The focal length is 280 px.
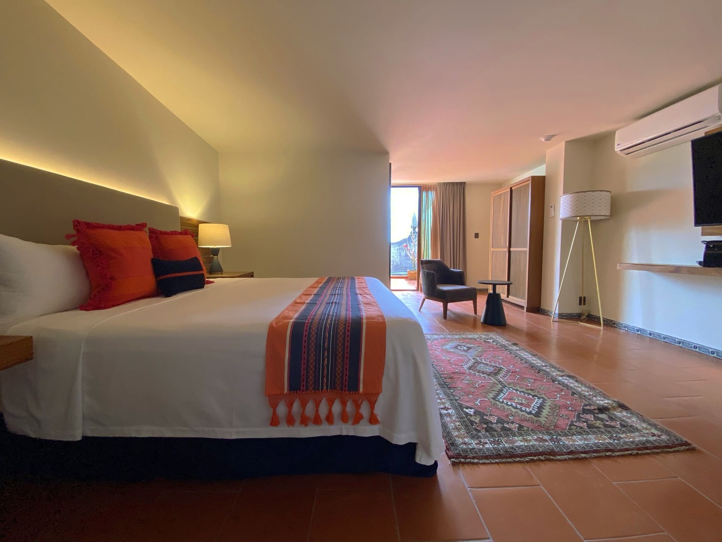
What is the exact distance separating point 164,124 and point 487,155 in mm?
4348

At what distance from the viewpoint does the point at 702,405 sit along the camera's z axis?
1795 millimetres

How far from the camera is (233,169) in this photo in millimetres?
4215

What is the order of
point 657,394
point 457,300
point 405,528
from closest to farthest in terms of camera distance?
1. point 405,528
2. point 657,394
3. point 457,300

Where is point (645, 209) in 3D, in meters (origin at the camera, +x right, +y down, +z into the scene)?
(3.33, -0.71, 3.24)

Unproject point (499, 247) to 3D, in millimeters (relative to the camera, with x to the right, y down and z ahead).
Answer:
(2692, -464, 5383)

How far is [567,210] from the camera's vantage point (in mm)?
3666

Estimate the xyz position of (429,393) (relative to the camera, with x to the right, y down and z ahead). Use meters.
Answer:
(0.27, 0.48, 1.09)

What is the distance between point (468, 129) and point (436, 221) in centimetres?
311

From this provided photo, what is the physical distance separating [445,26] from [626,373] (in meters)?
2.98

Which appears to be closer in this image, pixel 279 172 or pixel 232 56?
pixel 232 56

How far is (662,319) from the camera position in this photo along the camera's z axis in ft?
10.0

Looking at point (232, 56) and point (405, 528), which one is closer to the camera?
point (405, 528)

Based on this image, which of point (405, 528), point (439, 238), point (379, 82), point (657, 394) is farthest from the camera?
point (439, 238)

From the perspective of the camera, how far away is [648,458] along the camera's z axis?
1.35m

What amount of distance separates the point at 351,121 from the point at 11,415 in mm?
3405

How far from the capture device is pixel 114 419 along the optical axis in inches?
43.0

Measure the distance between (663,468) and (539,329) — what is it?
2375mm

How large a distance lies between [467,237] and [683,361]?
14.3 feet

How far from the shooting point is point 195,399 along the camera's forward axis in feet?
3.55

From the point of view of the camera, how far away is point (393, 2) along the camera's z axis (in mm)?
1683

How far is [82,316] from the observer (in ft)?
4.13

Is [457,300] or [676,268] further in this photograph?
[457,300]
